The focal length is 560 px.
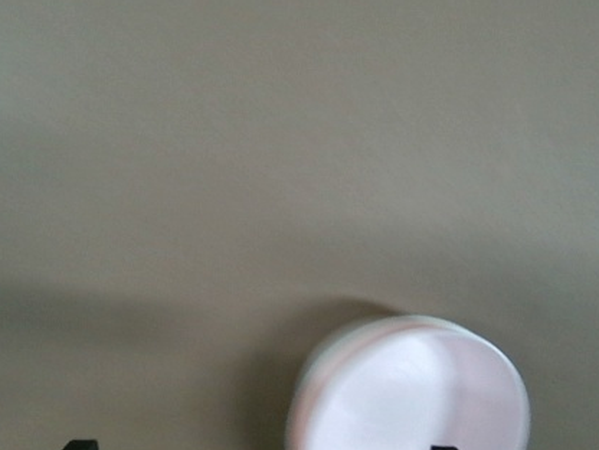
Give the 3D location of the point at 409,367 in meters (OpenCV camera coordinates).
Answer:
(0.057, 0.073, 0.282)

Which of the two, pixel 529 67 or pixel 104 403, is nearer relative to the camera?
pixel 104 403

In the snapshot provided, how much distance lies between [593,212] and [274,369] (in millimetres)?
199

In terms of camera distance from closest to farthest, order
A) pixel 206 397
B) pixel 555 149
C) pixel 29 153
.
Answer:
pixel 29 153
pixel 206 397
pixel 555 149

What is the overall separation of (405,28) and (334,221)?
0.103 meters

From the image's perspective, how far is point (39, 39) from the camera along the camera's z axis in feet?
0.847

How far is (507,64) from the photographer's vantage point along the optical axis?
0.976ft

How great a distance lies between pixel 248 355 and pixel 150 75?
5.74 inches

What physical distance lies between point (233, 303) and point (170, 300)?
0.032m

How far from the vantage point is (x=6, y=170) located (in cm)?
26.0

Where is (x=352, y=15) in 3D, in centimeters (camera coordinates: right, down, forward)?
(2.6, -10.2, 28.1)

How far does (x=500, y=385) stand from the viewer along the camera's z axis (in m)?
0.281

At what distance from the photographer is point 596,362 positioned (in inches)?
12.77

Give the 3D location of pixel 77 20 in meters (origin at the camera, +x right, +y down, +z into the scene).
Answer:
(-0.101, -0.093, 0.260)

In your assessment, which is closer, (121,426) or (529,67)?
(121,426)

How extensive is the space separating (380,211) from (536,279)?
3.95 inches

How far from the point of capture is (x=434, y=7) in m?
0.288

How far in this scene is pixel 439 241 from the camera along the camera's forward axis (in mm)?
300

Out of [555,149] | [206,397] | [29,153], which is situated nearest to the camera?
[29,153]

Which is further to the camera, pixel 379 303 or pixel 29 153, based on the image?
pixel 379 303

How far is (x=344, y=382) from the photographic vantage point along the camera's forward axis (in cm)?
26.9

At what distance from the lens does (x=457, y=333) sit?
0.277 metres

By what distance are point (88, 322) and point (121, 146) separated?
8.7 cm
